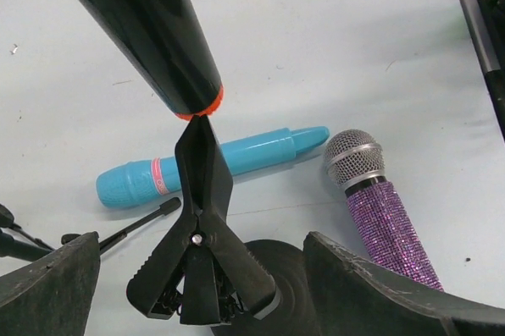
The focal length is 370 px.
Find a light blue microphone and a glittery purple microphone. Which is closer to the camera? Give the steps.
Light blue microphone: at (141, 180), depth ≈ 36.0 cm
Glittery purple microphone: at (353, 151), depth ≈ 31.2 cm
Compare the depths: 31.2 < 36.0
Closer to the camera: glittery purple microphone
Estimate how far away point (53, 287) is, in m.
0.103
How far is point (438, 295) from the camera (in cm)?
8.3
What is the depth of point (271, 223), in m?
0.352
